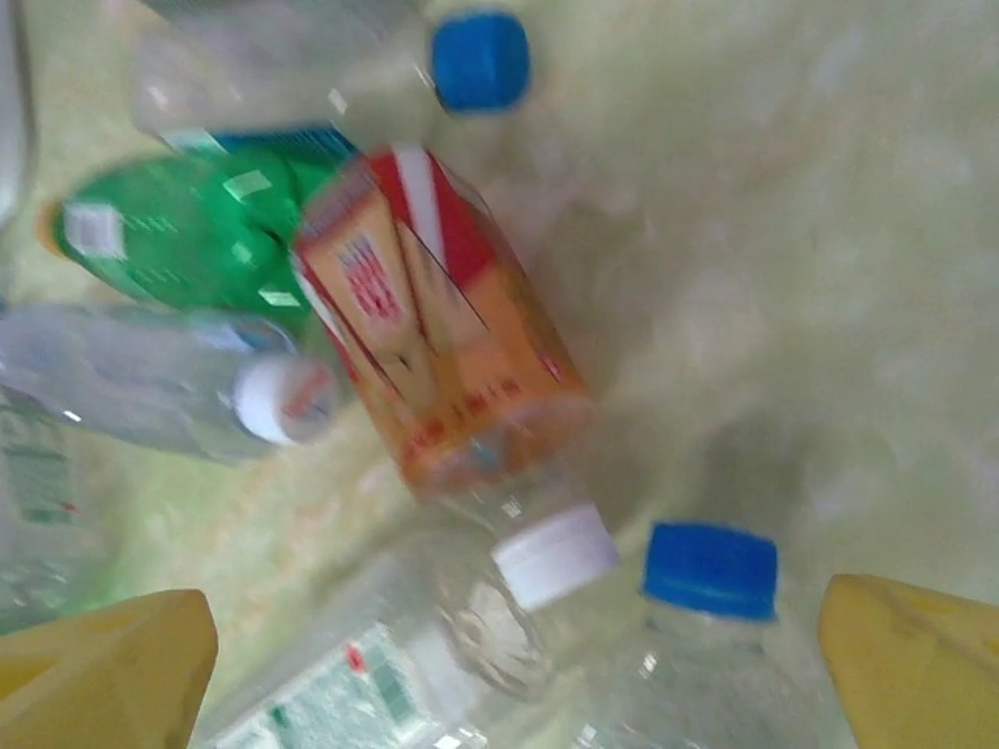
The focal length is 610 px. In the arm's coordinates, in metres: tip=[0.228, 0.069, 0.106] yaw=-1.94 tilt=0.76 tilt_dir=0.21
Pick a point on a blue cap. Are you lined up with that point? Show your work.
Blue cap: pixel (715, 570)
Spot straight below the gripper: (633, 565)
Error right in the picture ≈ 0.021 m
Error up in the picture ≈ -0.001 m
Picture right, in the arm's axes = (cos(yaw), sin(yaw)) = (cos(-1.94), sin(-1.94)) = (-0.361, -0.933)
Picture up, in the arm's axes = (-sin(yaw), cos(yaw)) = (0.933, -0.361)
Move = error right × picture right + error up × picture up = 0.021 × (-0.361, -0.933) + (-0.001) × (0.933, -0.361) = (-0.009, -0.019) m
Goal = tip + move = (0.228, 0.069) + (-0.009, -0.019) = (0.219, 0.050) m
Distance to move = √((-0.009)² + (-0.019)²) = 0.021 m
Lined up (within 0.02 m)? 0.021 ≥ 0.02, so no
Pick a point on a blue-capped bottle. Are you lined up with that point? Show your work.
Blue-capped bottle: pixel (695, 679)
Spot straight below the gripper: (633, 565)
Error right in the picture ≈ 0.006 m
Error up in the picture ≈ -0.035 m
Picture right, in the arm's axes = (cos(yaw), sin(yaw)) = (cos(-1.94), sin(-1.94)) = (-0.361, -0.933)
Picture up, in the arm's axes = (-sin(yaw), cos(yaw)) = (0.933, -0.361)
Move = error right × picture right + error up × picture up = 0.006 × (-0.361, -0.933) + (-0.035) × (0.933, -0.361) = (-0.035, 0.007) m
Goal = tip + move = (0.228, 0.069) + (-0.035, 0.007) = (0.193, 0.076) m
Distance to move = √((-0.035)² + 0.007²) = 0.036 m
Lined up (within 0.02 m)? 0.036 ≥ 0.02, so no
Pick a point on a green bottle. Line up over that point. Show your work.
Green bottle: pixel (181, 230)
Spot straight below the gripper: (633, 565)
Error right in the picture ≈ -0.144 m
Error up in the picture ≈ 0.108 m
Picture right, in the arm's axes = (cos(yaw), sin(yaw)) = (cos(-1.94), sin(-1.94)) = (-0.361, -0.933)
Picture up, in the arm's axes = (-sin(yaw), cos(yaw)) = (0.933, -0.361)
Move = error right × picture right + error up × picture up = -0.144 × (-0.361, -0.933) + 0.108 × (0.933, -0.361) = (0.153, 0.095) m
Goal = tip + move = (0.228, 0.069) + (0.153, 0.095) = (0.381, 0.164) m
Distance to move = √(0.153² + 0.095²) = 0.180 m
Already lined up (within 0.02 m)? 0.180 ≥ 0.02, so no
